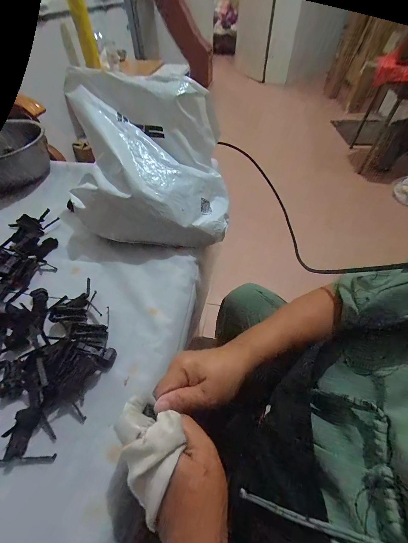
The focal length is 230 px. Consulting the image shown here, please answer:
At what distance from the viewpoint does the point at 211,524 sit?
0.167 meters

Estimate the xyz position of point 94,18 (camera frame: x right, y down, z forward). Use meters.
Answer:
(-0.859, -1.991, 1.810)

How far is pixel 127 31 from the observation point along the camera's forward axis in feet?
6.081

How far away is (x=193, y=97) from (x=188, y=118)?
36mm

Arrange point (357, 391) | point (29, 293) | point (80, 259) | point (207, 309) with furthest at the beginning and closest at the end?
point (207, 309) → point (80, 259) → point (29, 293) → point (357, 391)

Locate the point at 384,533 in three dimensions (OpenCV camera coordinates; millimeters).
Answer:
(113, 164, 144)

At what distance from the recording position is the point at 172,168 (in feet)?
1.331

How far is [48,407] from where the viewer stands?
10.73 inches

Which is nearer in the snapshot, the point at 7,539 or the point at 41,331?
the point at 7,539

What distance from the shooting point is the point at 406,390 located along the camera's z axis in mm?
172

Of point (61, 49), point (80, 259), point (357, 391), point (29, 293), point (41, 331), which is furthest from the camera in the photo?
point (61, 49)

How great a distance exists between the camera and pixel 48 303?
35.1 cm

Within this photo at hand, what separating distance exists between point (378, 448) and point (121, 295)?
0.338 meters

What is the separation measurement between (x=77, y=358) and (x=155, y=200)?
260 millimetres

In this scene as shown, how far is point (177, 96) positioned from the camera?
0.416m

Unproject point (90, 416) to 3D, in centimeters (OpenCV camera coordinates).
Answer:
(-13.5, 17.2, 27.3)

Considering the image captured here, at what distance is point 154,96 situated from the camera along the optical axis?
40.4cm

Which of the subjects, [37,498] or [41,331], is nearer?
[37,498]

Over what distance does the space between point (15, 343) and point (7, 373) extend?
37 mm

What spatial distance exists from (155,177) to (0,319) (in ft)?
1.034

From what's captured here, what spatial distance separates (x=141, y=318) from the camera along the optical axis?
347 mm

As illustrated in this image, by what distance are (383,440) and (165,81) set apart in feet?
1.836

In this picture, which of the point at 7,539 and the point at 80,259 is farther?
the point at 80,259
